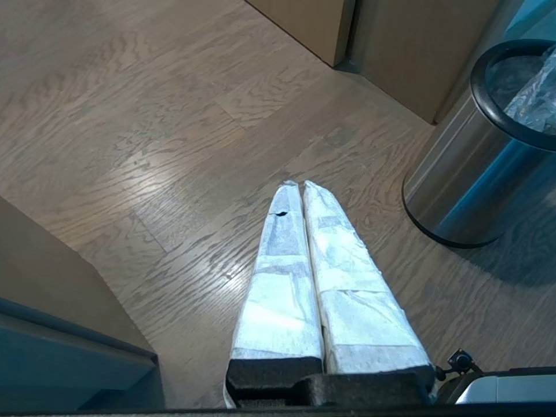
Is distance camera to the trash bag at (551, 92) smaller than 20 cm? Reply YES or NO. NO
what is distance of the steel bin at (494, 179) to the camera Around 58.6 cm
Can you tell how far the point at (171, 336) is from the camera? Around 70.3 cm
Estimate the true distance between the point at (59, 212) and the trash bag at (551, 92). Around 94.2 cm
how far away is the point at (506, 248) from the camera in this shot Around 78.4 cm
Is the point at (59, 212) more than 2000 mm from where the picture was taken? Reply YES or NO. NO
